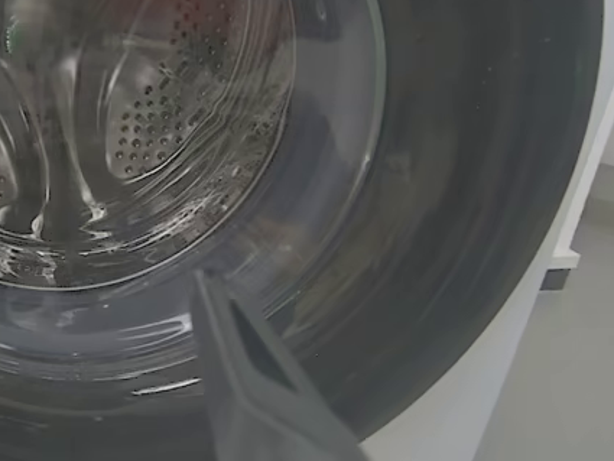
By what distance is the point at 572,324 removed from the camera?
1299mm

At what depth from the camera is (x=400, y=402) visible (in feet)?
1.47

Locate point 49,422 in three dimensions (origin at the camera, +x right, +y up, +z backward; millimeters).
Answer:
(-143, -111, -385)

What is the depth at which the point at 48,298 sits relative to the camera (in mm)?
420

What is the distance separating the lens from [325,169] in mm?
425

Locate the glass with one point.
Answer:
[48, 301]

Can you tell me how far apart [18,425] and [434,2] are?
0.31 metres

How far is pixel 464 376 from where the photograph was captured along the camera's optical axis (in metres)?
0.53

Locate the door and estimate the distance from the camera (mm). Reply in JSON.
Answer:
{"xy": [465, 106], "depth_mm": 394}

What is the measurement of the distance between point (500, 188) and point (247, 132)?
0.445 feet

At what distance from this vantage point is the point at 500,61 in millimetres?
385

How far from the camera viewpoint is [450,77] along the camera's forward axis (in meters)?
0.39

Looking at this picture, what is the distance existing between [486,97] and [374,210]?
0.255 feet

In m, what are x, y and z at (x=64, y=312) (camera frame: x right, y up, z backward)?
(-0.148, -0.052, -0.424)

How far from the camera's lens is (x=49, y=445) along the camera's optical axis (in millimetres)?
384

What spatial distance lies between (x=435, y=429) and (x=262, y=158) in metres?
0.24
